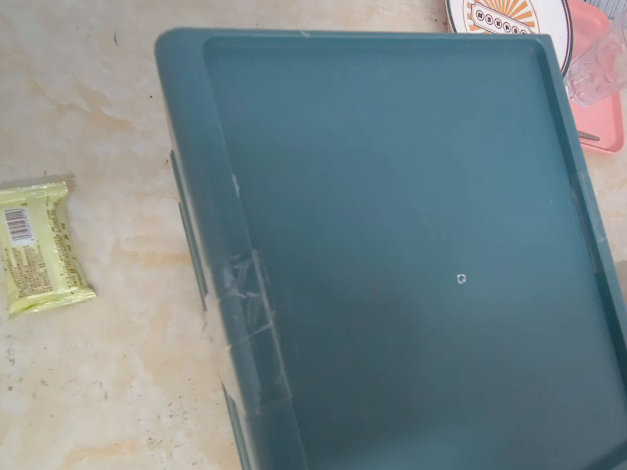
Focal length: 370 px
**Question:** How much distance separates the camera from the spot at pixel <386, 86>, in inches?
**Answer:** 6.1

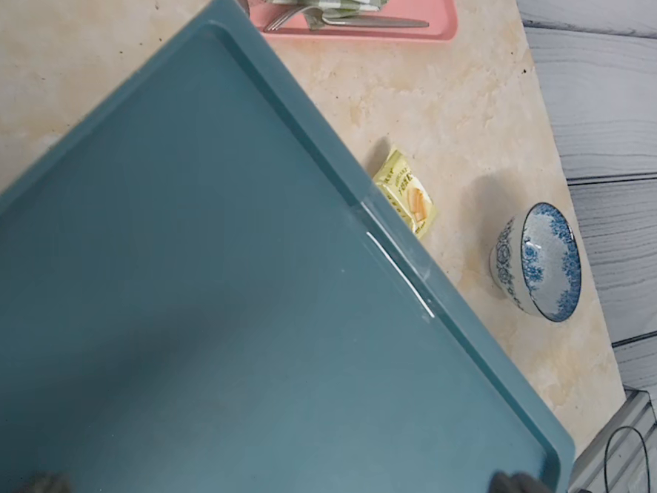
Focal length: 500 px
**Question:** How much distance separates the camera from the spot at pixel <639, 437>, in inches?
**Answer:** 28.8

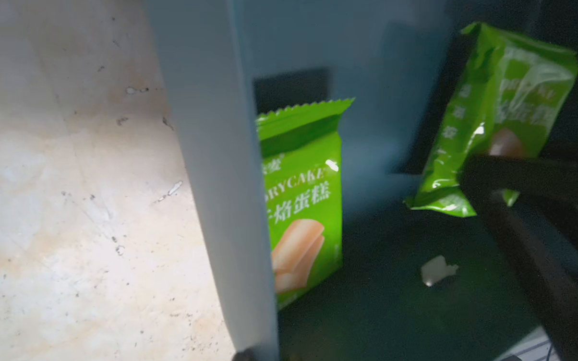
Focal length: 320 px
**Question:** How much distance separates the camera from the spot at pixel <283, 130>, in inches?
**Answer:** 3.6

